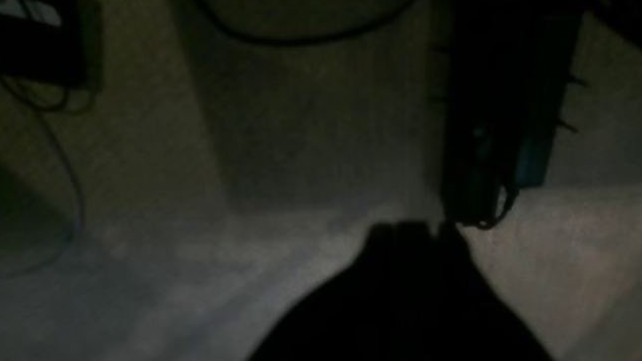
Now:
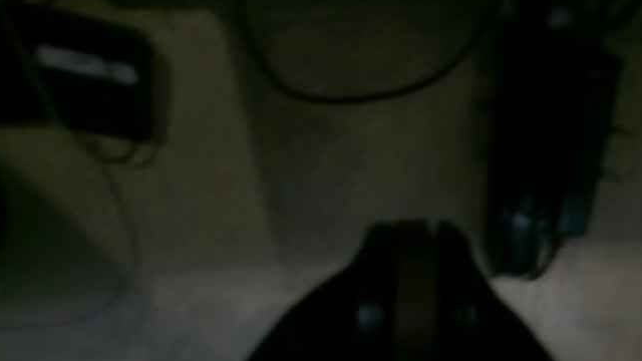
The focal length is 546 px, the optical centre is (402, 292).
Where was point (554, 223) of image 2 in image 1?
[511, 172]
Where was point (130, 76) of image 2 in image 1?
[52, 17]
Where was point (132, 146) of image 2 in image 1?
[66, 93]
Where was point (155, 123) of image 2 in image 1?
[89, 67]
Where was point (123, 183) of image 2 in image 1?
[60, 130]
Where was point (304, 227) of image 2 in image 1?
[257, 175]
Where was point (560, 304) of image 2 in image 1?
[517, 248]
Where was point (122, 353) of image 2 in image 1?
[78, 302]
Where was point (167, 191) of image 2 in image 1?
[107, 138]
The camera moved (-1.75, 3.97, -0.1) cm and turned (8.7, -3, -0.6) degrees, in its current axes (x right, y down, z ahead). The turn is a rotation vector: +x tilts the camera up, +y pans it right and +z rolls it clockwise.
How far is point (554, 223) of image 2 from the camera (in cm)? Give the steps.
Match in image 1: (511, 172)
Lens distortion: small
With the camera's turn undone = (511, 172) rotated by (-8.7, 3, 0.6) degrees = (539, 257)
Parallax in y = 257 - 223 = 34 px
Pixels from centre = 257 - 292 = -35 px
Depth = (focal length * move down - pixels from centre * move ahead) / parallax = (546 * 3.97 - (-35) * (-0.1)) / 34 = (2167.62 - 3.5) / 34 = 2164.12 / 34 = 63.7 cm
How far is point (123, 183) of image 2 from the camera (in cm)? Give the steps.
Match in image 1: (60, 130)
Lens distortion: small
With the camera's turn undone = (60, 130) rotated by (-8.7, 3, 0.6) degrees = (110, 217)
Parallax in y = 217 - 183 = 34 px
Pixels from centre = 217 - 292 = -75 px
Depth = (focal length * move down - pixels from centre * move ahead) / parallax = (546 * 3.97 - (-75) * (-0.1)) / 34 = (2167.62 - 7.5) / 34 = 2160.12 / 34 = 63.5 cm
